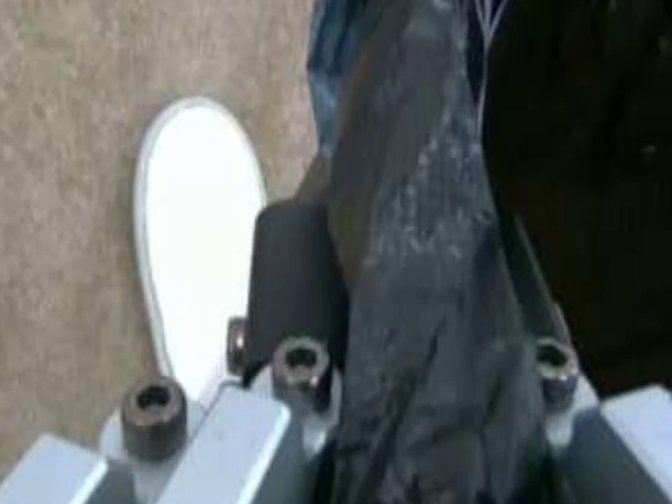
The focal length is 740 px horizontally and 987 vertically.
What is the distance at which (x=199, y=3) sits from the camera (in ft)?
2.108

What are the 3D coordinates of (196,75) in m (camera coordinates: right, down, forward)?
(-0.117, -0.112, 0.617)

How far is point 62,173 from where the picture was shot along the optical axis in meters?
0.533

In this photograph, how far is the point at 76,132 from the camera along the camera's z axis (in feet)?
1.796

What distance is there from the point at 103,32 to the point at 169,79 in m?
0.059

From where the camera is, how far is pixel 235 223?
0.559 meters

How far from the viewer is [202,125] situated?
58.0 centimetres

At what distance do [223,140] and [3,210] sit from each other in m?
0.168

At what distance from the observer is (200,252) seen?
0.541 meters

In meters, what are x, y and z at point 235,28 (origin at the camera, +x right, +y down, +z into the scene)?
(-0.089, -0.151, 0.655)

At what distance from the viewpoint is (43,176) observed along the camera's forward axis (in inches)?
20.65

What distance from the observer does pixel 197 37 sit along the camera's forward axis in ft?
2.070

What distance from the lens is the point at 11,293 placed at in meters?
0.491

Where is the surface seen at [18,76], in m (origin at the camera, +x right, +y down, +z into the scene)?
(-0.234, -0.097, 0.536)
